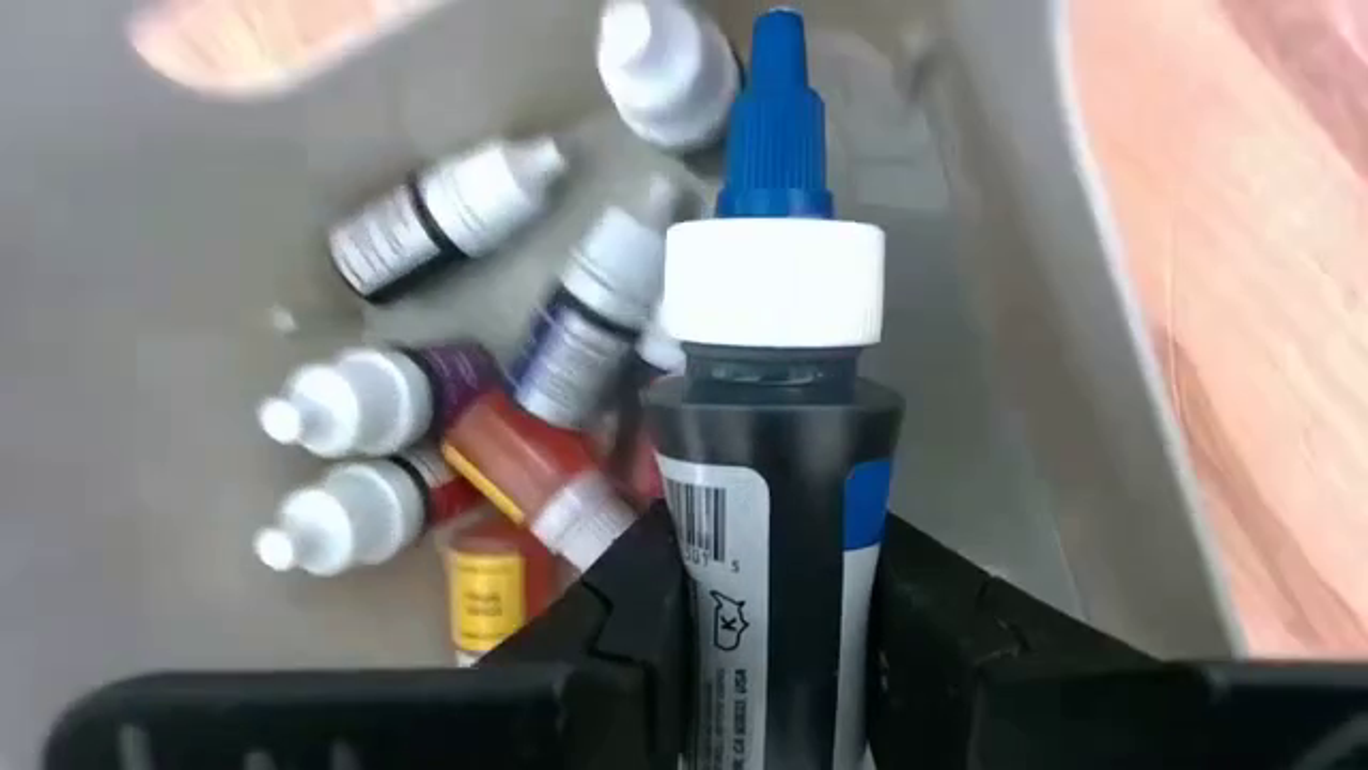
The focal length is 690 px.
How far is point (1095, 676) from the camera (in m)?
0.046
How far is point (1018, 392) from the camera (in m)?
0.118
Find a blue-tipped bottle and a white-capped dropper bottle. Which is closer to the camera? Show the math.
Blue-tipped bottle: pixel (772, 424), depth ≈ 7.2 cm
White-capped dropper bottle: pixel (454, 212), depth ≈ 12.9 cm
Comparison: 7.2 < 12.9
Closer: blue-tipped bottle
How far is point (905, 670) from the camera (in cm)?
7.5
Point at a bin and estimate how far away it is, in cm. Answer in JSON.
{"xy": [178, 189], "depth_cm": 16.1}
